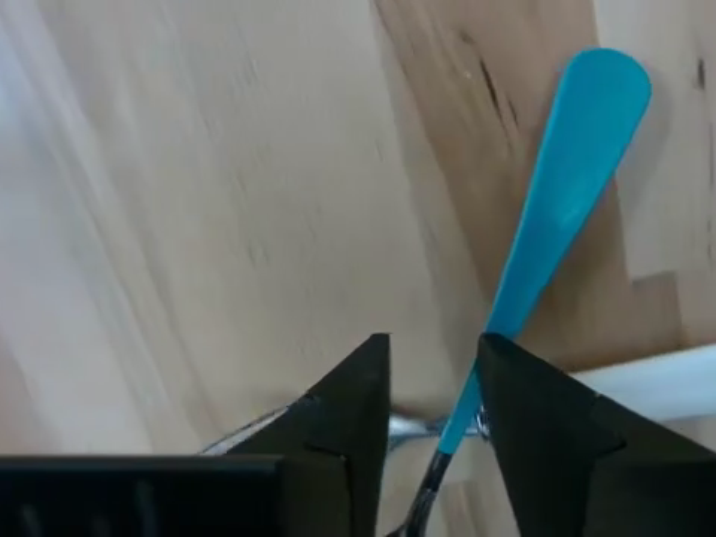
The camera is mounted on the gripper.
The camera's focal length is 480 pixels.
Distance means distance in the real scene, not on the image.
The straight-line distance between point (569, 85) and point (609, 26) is 1.4 cm.
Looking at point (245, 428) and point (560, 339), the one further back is point (245, 428).
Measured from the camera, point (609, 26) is 8.9 cm away.
